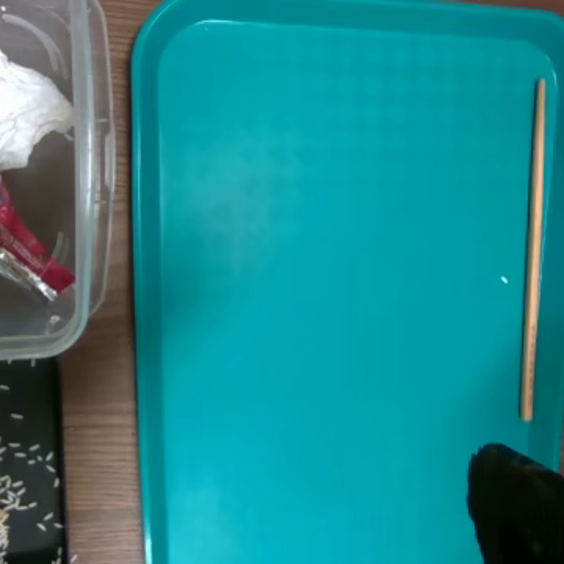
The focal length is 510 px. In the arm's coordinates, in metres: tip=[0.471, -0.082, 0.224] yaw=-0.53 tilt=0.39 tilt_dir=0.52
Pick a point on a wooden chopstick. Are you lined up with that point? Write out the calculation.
Wooden chopstick: at (535, 229)
Going straight down, the gripper lands at: (154, 295)
Gap right in the picture: about 0.262 m
Gap up in the picture: about 0.042 m
Picture right, in the arm's axes = (cos(yaw), sin(yaw)) = (cos(-0.53), sin(-0.53)) = (0.863, -0.506)
Picture up, in the arm's axes = (-sin(yaw), cos(yaw)) = (0.506, 0.863)
Move = gap right * picture right + gap up * picture up = 0.262 * (0.863, -0.506) + 0.042 * (0.506, 0.863) = (0.247, -0.096) m
New position = tip + move = (0.471, -0.082) + (0.247, -0.096) = (0.718, -0.178) m
Distance to move = sqrt(0.247^2 + (-0.096)^2) = 0.265 m
Lined up (within 0.02 m)? 0.265 >= 0.02, so no
